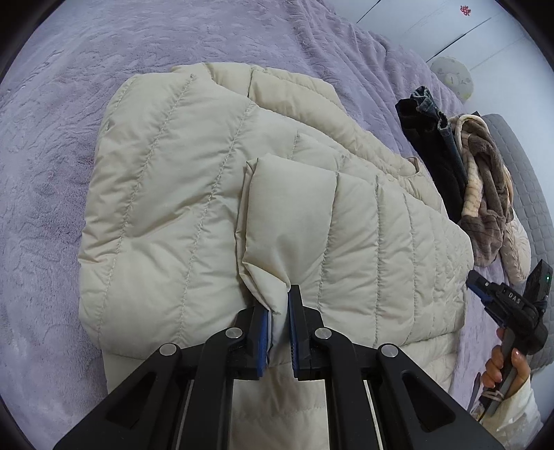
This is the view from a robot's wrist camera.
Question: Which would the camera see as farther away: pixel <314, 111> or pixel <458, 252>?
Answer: Pixel <458, 252>.

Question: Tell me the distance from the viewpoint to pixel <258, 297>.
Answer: Around 3.8 inches.

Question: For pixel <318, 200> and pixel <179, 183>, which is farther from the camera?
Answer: Pixel <318, 200>.

